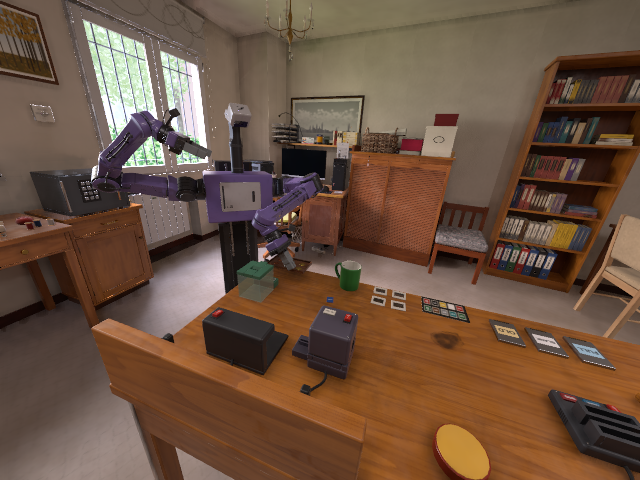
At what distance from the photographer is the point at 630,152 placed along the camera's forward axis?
2.075 meters

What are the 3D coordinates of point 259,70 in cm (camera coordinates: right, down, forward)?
(-81.2, -227.4, 321.4)

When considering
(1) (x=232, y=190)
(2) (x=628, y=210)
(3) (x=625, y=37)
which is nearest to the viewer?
(1) (x=232, y=190)

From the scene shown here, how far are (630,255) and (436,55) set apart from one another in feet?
8.333

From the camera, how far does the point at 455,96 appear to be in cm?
267.1

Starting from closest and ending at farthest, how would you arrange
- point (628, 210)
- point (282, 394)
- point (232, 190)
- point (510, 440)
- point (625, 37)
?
point (282, 394) < point (510, 440) < point (232, 190) < point (625, 37) < point (628, 210)

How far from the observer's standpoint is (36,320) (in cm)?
174.8

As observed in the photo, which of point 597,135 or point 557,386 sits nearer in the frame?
point 557,386

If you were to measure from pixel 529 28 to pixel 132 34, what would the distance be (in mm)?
3625

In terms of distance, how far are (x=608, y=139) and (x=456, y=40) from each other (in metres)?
1.690

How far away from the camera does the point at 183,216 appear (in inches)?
116.55

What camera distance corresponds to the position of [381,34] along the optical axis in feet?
9.196

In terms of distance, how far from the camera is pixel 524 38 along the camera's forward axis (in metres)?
2.305

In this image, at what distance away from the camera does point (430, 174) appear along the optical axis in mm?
2611

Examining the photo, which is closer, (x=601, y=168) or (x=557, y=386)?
(x=557, y=386)

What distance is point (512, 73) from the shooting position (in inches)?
95.02

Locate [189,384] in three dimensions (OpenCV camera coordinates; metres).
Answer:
(-0.224, 0.248, 0.412)

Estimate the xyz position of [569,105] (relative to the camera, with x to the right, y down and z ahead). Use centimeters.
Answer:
(219.2, -118.2, 210.5)

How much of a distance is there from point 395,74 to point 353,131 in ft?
2.560

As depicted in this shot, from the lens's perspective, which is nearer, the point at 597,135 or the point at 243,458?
the point at 243,458

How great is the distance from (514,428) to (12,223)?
2.497m

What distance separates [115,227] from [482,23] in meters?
3.868

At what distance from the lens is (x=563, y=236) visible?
7.929 ft
